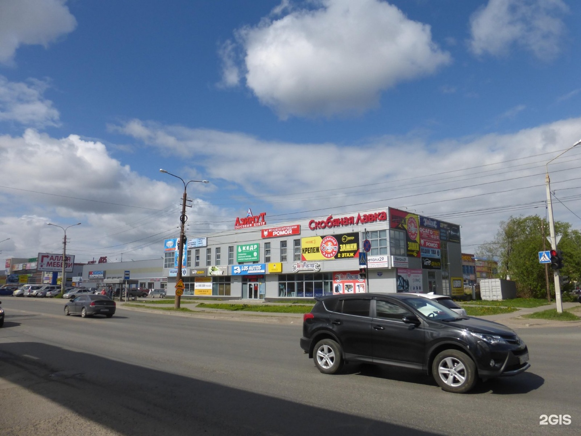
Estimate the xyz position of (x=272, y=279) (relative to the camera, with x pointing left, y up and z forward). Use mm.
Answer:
(2119, -7148, 49312)

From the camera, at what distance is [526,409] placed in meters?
6.02

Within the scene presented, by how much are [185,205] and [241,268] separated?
19.2 m

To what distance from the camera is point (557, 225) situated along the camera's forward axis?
56062 millimetres

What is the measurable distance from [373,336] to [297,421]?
279 cm

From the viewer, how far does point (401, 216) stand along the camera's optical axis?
137 ft

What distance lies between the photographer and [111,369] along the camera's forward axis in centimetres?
942

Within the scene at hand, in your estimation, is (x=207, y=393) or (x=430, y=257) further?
(x=430, y=257)

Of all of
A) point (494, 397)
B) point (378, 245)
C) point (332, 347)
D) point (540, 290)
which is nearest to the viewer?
point (494, 397)

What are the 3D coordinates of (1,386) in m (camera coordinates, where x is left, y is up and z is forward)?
(5.46, -3.18, 8.05)

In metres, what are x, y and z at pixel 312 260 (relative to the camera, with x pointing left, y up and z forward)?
(-2.31, -4.44, 44.97)

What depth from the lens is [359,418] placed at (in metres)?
5.77

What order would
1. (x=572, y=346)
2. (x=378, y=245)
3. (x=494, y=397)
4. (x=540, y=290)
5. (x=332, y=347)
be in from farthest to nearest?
1. (x=540, y=290)
2. (x=378, y=245)
3. (x=572, y=346)
4. (x=332, y=347)
5. (x=494, y=397)

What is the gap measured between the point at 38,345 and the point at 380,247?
104 feet

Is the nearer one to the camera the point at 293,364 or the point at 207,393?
the point at 207,393

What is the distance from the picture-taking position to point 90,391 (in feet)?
24.6

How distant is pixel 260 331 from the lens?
18125 mm

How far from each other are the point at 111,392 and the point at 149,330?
11.1 metres

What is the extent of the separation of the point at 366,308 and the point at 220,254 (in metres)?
48.5

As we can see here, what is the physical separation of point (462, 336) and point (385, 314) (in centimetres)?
153

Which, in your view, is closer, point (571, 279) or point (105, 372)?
point (105, 372)

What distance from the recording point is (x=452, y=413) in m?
5.89

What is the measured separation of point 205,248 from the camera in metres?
57.8
